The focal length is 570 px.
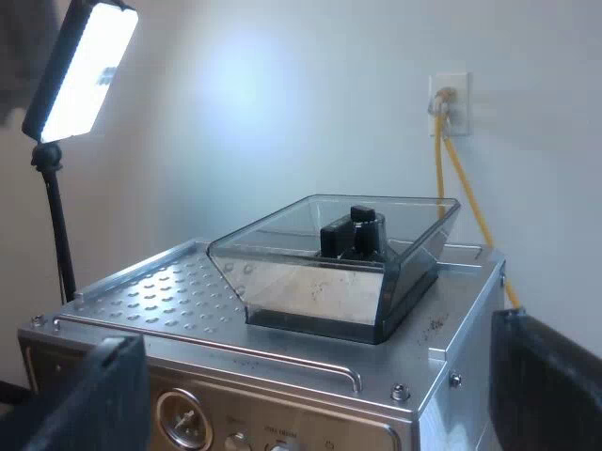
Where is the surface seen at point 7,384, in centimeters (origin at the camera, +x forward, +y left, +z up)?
(212.1, 110.6, -54.5)

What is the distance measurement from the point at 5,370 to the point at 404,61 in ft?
5.923

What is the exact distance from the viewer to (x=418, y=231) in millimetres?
450

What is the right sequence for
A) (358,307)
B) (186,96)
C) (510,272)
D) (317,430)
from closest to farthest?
(317,430) < (358,307) < (510,272) < (186,96)

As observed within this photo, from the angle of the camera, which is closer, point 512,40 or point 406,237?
point 406,237

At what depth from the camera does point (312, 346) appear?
1.146 feet

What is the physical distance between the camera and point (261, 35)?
1233 millimetres

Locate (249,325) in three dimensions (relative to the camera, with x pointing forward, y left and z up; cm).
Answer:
(38.5, 4.0, -6.0)

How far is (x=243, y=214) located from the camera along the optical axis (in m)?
1.372

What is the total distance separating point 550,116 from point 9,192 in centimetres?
152.0

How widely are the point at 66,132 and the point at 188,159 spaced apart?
0.404 m

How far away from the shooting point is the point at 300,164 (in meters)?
1.269

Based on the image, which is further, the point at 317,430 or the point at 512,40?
the point at 512,40

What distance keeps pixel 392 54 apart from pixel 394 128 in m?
0.142

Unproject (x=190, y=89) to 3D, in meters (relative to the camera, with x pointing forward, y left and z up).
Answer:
(1.346, 0.277, 0.342)

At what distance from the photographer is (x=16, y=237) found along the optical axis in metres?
1.791

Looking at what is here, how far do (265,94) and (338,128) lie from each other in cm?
18.5

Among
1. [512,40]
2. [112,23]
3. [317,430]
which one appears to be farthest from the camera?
[512,40]

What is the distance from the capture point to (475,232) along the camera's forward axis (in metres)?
1.137

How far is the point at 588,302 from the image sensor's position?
1.085 metres

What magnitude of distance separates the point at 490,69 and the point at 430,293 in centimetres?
76.4

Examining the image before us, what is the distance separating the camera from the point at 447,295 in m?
0.411

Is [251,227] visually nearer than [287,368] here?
No
